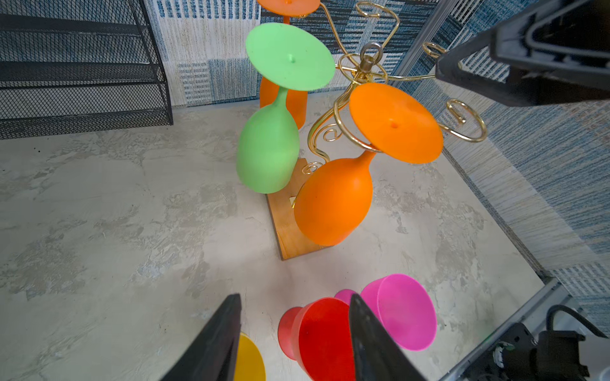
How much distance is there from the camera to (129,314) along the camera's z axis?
0.344m

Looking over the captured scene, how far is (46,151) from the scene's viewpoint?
439 millimetres

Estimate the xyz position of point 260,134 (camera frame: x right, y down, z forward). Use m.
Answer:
(-0.035, -0.051, 0.231)

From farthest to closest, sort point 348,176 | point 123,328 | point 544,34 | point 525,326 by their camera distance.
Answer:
point 525,326
point 123,328
point 348,176
point 544,34

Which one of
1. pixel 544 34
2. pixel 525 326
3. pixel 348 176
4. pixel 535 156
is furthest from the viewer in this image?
pixel 535 156

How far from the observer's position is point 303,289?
416mm

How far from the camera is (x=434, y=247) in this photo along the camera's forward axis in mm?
527

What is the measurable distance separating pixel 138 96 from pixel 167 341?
0.462 metres

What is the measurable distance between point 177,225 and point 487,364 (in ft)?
2.155

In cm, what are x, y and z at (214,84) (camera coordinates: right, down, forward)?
(-21.2, -25.3, 57.8)

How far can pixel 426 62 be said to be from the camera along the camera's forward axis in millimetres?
738

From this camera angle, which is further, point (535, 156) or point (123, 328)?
point (535, 156)

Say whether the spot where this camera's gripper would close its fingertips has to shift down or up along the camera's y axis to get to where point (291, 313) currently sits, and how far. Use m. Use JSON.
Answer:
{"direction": "down", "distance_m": 0.171}

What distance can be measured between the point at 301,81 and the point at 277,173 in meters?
0.119

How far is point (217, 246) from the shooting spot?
1.379 ft

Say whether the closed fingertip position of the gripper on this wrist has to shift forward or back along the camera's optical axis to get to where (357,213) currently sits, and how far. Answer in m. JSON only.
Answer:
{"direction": "forward", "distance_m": 0.126}

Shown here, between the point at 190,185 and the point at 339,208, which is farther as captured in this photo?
the point at 190,185

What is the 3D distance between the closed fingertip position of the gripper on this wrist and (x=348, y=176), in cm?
14.1

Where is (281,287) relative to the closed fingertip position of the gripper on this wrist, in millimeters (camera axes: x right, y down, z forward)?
(-22, 134, 314)

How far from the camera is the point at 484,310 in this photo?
1.559 ft

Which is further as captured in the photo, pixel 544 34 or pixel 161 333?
pixel 161 333

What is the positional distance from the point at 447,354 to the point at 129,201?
0.686 metres

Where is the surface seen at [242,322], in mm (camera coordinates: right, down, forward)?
(-87, 224, 371)

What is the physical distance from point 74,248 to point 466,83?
0.581 meters

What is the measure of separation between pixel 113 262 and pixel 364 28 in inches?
31.55

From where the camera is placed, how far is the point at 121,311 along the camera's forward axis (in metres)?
0.344

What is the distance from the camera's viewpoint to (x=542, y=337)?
0.361 m
